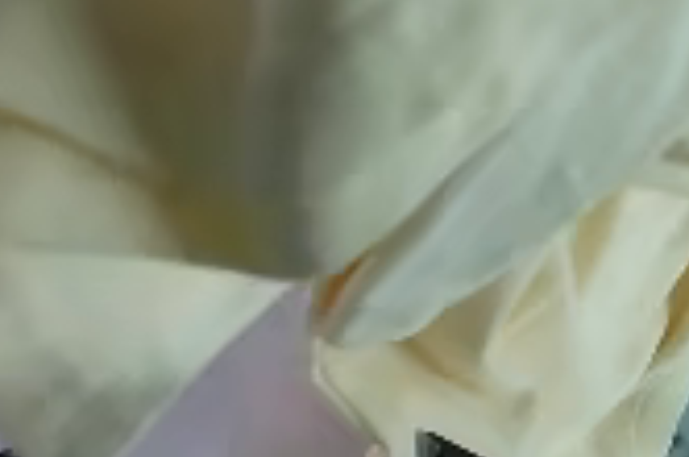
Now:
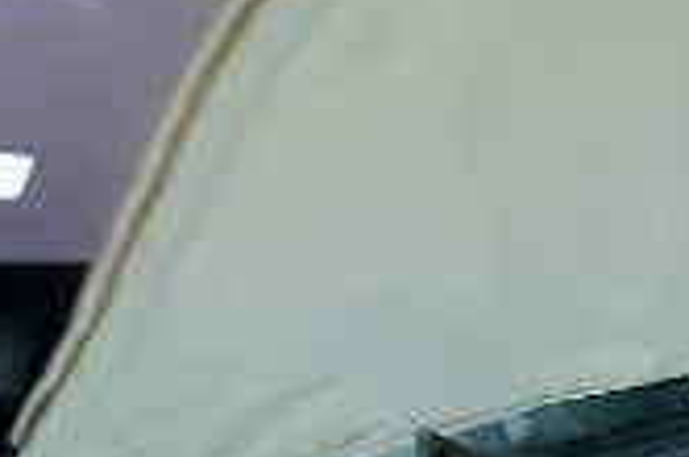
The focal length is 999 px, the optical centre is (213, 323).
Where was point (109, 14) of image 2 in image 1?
out of view
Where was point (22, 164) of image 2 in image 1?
out of view
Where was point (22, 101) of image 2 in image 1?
out of view
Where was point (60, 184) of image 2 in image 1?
out of view
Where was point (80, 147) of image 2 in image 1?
out of view
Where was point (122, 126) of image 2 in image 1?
out of view
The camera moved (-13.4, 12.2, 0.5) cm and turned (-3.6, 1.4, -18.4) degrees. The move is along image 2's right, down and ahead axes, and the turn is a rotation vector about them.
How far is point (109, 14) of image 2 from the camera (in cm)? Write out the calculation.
Match in image 1: out of view, so can't triangulate
Estimated depth: about 17.4 cm
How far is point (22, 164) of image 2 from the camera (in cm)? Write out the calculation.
Match in image 1: out of view, so can't triangulate
Estimated depth: about 19.2 cm
